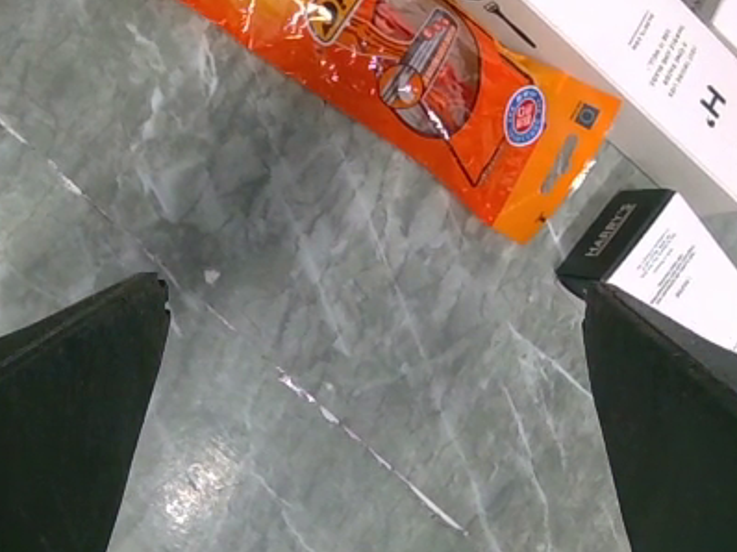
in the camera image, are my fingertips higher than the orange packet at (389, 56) no
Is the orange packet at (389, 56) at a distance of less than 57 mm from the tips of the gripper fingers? no
